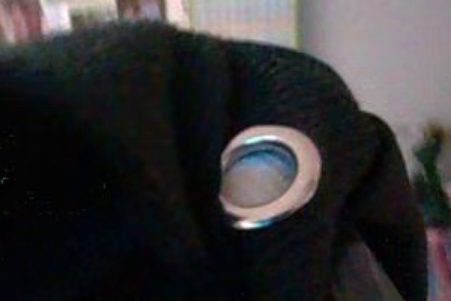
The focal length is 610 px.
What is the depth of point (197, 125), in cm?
7.2
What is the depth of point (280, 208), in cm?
6.9
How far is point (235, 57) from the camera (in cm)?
7.8
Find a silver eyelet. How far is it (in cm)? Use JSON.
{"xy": [269, 163], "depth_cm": 7.3}
